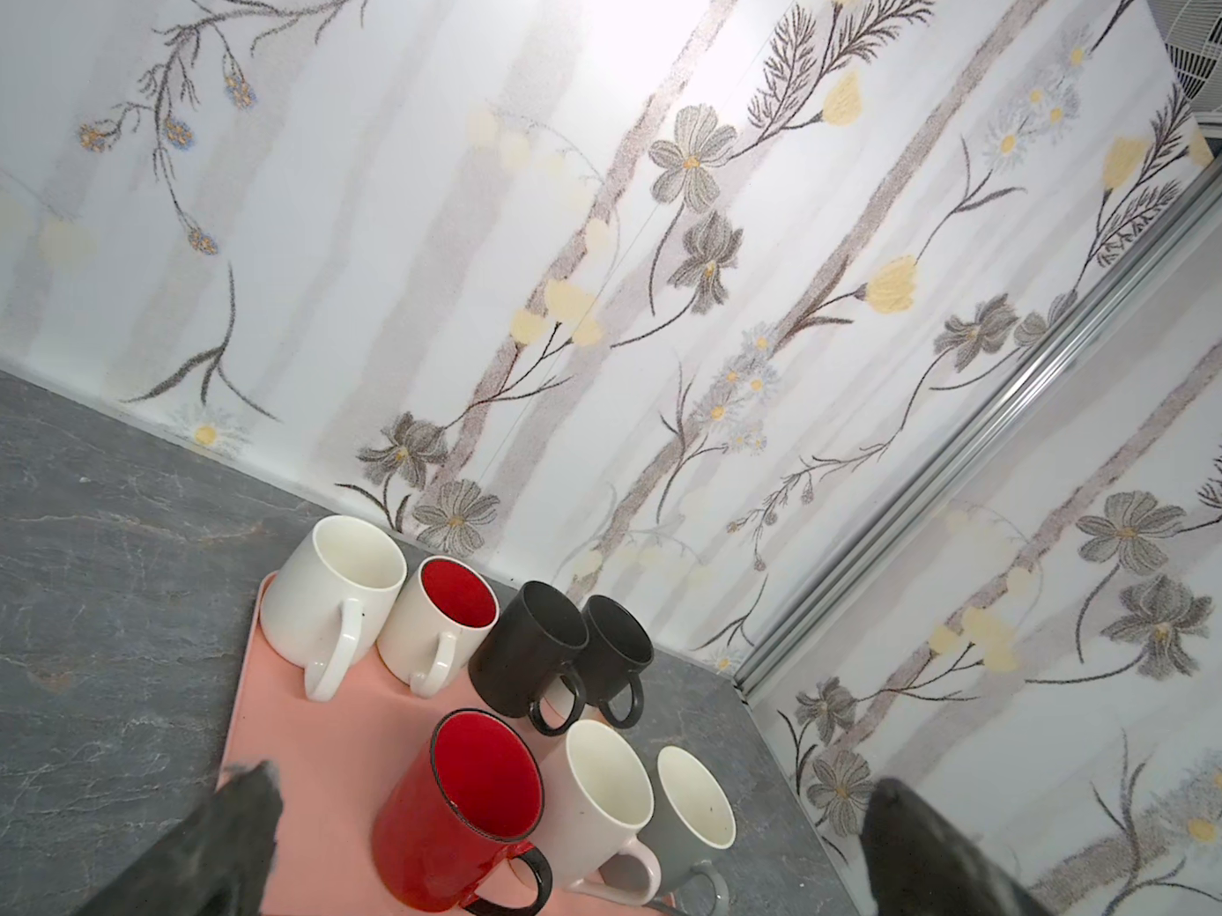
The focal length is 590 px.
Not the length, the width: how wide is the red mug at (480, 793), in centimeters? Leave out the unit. 11.1
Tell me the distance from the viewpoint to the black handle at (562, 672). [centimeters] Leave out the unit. 55.2
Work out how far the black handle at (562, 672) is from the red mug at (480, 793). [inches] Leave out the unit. 5.8
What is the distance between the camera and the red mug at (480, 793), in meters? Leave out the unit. 0.423
